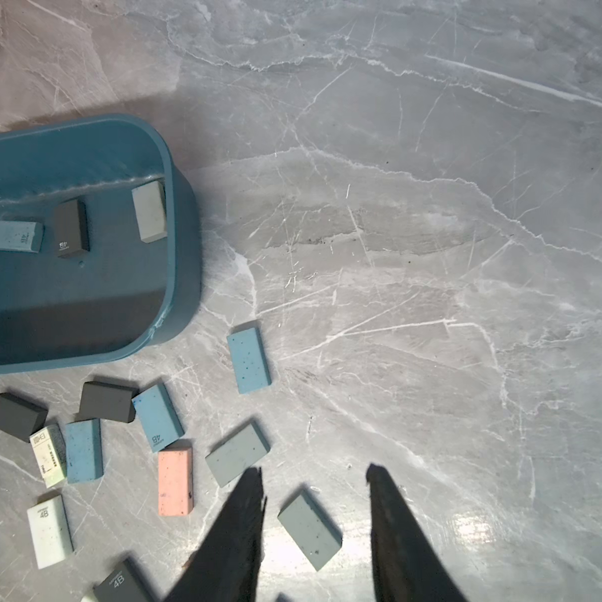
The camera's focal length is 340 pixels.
**Question:** When the gripper slides sideways to push the light blue eraser seen at (154,406), which side of the gripper leads, left or right, from the camera's view?
**Answer:** left

**Question:** Dragging the mouse pointer from the pink eraser seen at (174,458) to the black eraser seen at (70,211) in this image, which way would it move, left or right?
**Answer:** left

**Question:** Hooking the light blue eraser seen at (154,406) and towing it leftward across the picture would take it which way, toward the centre or away from the centre?
**Answer:** away from the centre

